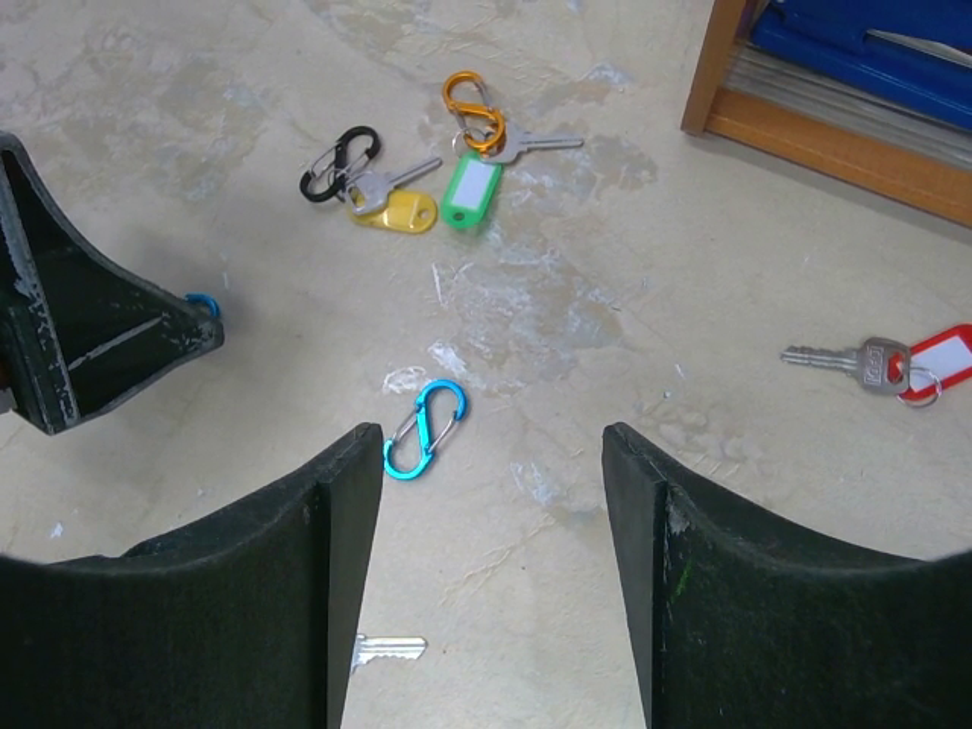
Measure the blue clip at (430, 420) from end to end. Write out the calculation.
Real size: about 5.2 cm
Edges: (390, 476), (456, 384)
Size in pixels = sqrt((456 - 390)^2 + (476 - 384)^2) = 113 px
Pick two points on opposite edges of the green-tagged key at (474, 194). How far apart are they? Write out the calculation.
Real size: about 2.2 cm
Edges: (450, 183), (489, 202)
Size in pixels = sqrt((489 - 450)^2 + (202 - 183)^2) = 43 px
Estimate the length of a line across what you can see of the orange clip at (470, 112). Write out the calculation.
Real size: about 2.0 cm
Edges: (458, 119), (491, 101)
Size in pixels = sqrt((491 - 458)^2 + (119 - 101)^2) = 38 px
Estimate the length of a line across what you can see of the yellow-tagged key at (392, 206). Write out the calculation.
Real size: about 2.1 cm
Edges: (392, 190), (392, 230)
Size in pixels = 230 - 190 = 40 px
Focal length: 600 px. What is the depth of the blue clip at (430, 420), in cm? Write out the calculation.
Depth = focal length * real size / size in pixels = 600 * 5.2 / 113 = 27.6 cm
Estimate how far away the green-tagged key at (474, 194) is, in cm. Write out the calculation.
Depth = focal length * real size / size in pixels = 600 * 2.2 / 43 = 30.7 cm
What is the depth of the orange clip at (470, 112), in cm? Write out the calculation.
Depth = focal length * real size / size in pixels = 600 * 2.0 / 38 = 31.6 cm
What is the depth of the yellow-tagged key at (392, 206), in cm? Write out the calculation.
Depth = focal length * real size / size in pixels = 600 * 2.1 / 40 = 31.5 cm
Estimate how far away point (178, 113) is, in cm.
33.8
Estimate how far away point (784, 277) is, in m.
0.275
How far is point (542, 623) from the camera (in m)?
0.259
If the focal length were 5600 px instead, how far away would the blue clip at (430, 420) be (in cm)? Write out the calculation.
Depth = focal length * real size / size in pixels = 5600 * 5.2 / 113 = 257.7 cm
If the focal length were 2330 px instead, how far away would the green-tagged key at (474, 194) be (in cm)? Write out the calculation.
Depth = focal length * real size / size in pixels = 2330 * 2.2 / 43 = 119.2 cm
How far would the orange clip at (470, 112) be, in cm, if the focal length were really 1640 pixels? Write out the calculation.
Depth = focal length * real size / size in pixels = 1640 * 2.0 / 38 = 86.3 cm
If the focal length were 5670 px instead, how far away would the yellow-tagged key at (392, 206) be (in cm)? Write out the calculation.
Depth = focal length * real size / size in pixels = 5670 * 2.1 / 40 = 297.7 cm
